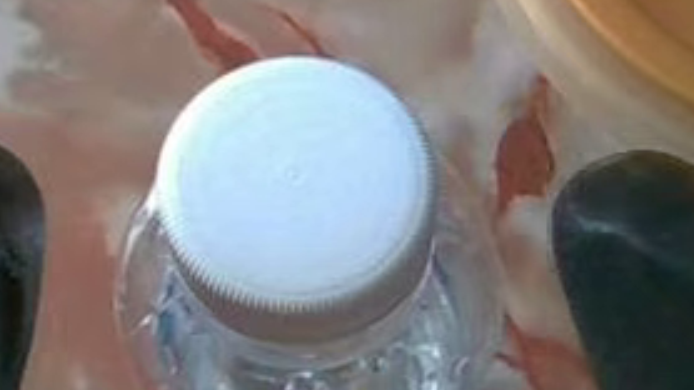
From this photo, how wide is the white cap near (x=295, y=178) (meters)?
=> 0.029
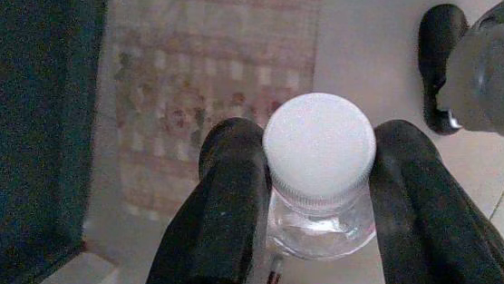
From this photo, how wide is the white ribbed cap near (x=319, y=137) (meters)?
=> 0.026
